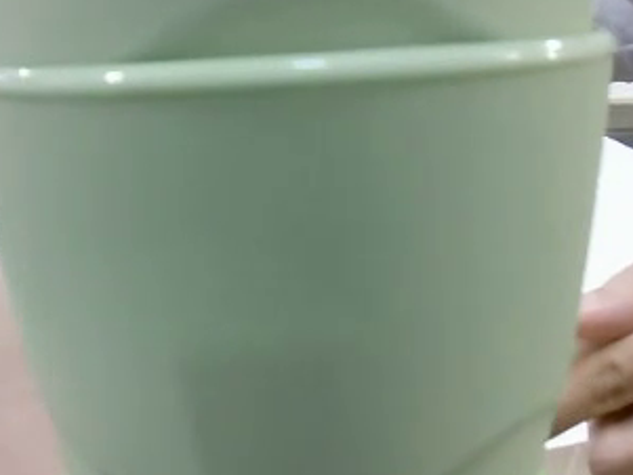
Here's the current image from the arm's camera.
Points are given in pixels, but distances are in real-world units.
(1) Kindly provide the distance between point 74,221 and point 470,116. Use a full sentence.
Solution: The direct distance between point 74,221 and point 470,116 works out to 35 mm.
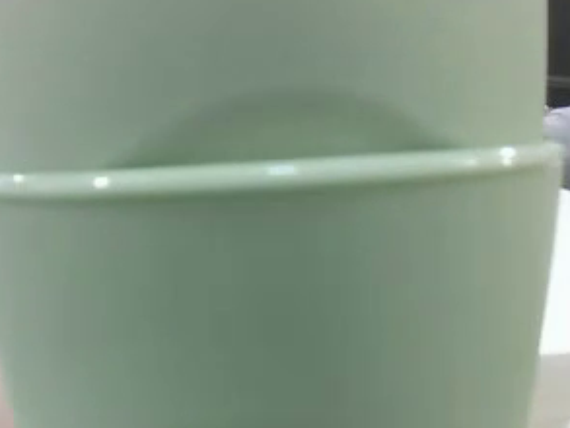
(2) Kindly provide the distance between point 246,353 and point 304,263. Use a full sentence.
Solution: The direct distance between point 246,353 and point 304,263 works out to 9 mm.
